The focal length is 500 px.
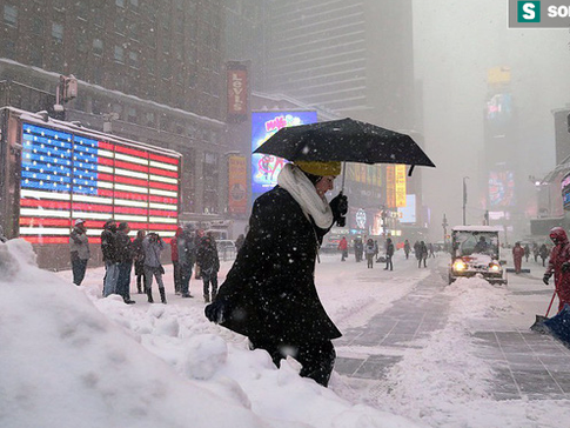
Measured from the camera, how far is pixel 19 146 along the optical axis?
58.6 feet

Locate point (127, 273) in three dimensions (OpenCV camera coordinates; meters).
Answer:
(-3.73, 1.40, 11.73)

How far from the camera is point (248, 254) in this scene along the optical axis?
2.86 metres

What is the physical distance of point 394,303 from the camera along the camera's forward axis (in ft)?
43.4

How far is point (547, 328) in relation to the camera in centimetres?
331

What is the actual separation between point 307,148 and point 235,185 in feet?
186

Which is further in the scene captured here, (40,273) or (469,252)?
(469,252)

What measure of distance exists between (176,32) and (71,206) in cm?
4403

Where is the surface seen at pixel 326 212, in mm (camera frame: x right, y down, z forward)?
(241, -11, 2951)

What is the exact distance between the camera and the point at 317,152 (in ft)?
10.1

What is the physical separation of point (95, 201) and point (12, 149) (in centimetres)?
440

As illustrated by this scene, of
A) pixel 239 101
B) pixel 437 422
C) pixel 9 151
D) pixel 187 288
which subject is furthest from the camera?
pixel 239 101

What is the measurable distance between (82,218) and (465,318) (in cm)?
1583

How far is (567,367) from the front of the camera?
20.4 feet

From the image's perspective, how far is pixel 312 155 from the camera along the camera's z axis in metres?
3.03

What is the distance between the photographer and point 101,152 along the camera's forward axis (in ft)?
72.0

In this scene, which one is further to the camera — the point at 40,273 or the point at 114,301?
the point at 114,301

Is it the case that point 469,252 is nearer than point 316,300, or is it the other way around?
point 316,300

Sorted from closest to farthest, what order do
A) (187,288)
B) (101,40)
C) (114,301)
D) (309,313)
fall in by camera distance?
(309,313)
(114,301)
(187,288)
(101,40)

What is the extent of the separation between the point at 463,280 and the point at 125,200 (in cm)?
1495

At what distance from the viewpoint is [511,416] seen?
4.31 metres

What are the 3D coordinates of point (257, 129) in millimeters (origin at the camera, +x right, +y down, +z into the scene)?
(-3377, -10464, 62038)

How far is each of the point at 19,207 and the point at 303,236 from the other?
17862 millimetres
